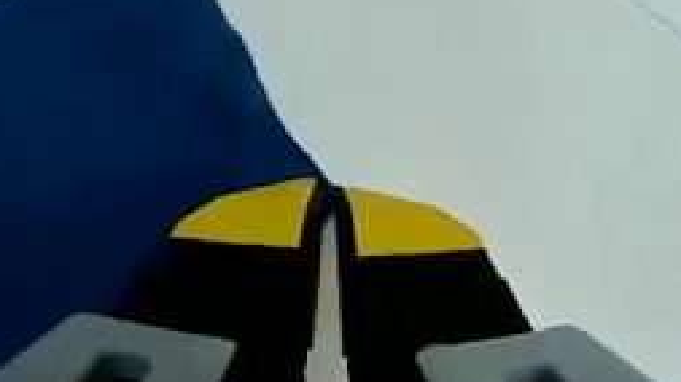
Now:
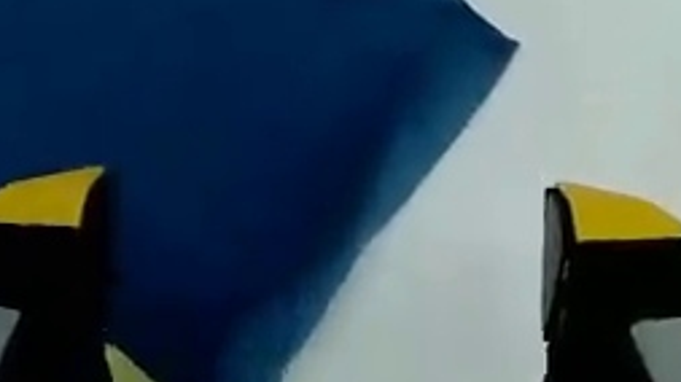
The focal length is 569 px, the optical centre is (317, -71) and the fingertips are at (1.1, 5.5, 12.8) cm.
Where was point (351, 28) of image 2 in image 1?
[105, 117]
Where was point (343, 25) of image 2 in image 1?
[96, 110]
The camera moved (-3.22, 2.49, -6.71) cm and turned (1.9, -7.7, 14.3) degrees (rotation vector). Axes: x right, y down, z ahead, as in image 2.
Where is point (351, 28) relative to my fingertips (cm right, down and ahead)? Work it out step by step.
Match in image 1: (105, 117)
Lens distortion: too large to triangulate
Estimated depth ≈ 18.9 cm
Right of the camera = (x − centre x) × depth / focal length = (351 − 317) × 18.9 / 569 = 1.1 cm
Down from the camera = (y − centre y) × depth / focal length = (28 − (-71)) × 18.9 / 569 = 3.3 cm
Offset = (right, down, depth) − fingertips = (1.1, 3.3, 18.9) − (1.1, 5.5, 12.8) = (0.0, -2.2, 6.1) cm
Would closing now pinch that exact spot? no
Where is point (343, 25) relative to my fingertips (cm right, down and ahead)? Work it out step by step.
Match in image 1: (96, 110)
Lens distortion: too large to triangulate
Estimated depth ≈ 19.0 cm
Right of the camera = (x − centre x) × depth / focal length = (343 − 317) × 19.0 / 569 = 0.9 cm
Down from the camera = (y − centre y) × depth / focal length = (25 − (-71)) × 19.0 / 569 = 3.2 cm
Offset = (right, down, depth) − fingertips = (0.9, 3.2, 19.0) − (1.1, 5.5, 12.8) = (-0.2, -2.3, 6.2) cm
Would closing now pinch that exact spot? no
